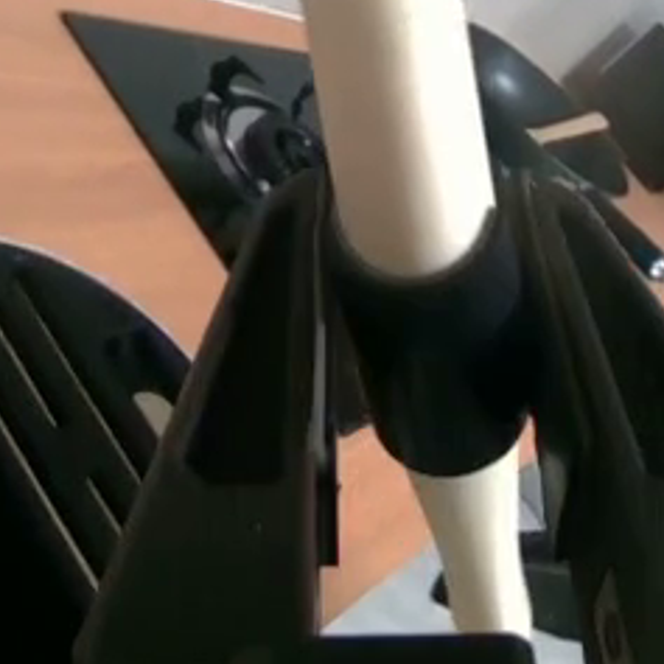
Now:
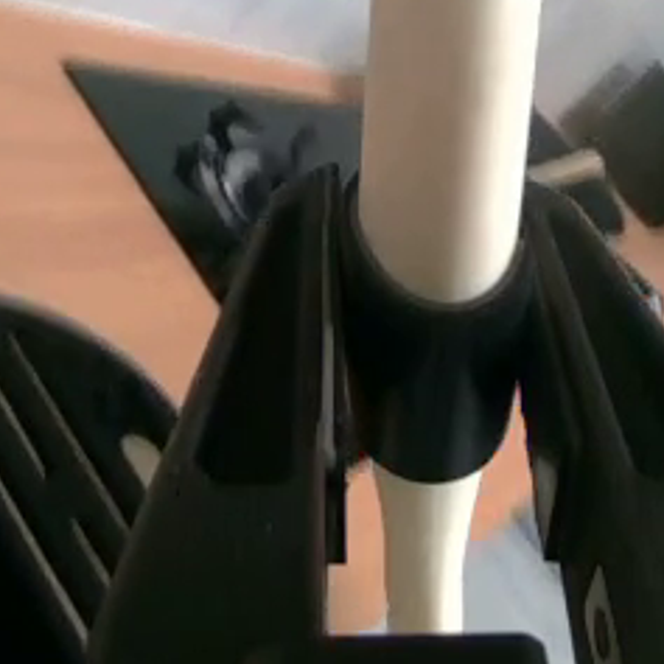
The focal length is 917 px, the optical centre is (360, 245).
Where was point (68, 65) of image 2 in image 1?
[66, 16]
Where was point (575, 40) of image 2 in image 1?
[579, 0]
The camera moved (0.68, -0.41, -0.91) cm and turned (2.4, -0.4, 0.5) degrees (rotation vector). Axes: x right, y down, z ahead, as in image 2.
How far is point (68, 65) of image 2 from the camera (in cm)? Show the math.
In image 1: (66, 16)
Lens distortion: small
Corrected for the turn = (66, 16) rotated by (-2.4, 0.4, -0.5) degrees = (74, 59)
Parallax in x = 74 - 68 = 6 px, too small to triangulate
Depth by eye: about 77.1 cm
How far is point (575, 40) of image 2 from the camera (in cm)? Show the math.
In image 1: (579, 0)
Lens distortion: small
Corrected for the turn = (579, 0) rotated by (-2.4, 0.4, -0.5) degrees = (582, 38)
Parallax in x = 582 - 575 = 7 px, too small to triangulate
Depth by eye: about 146.4 cm
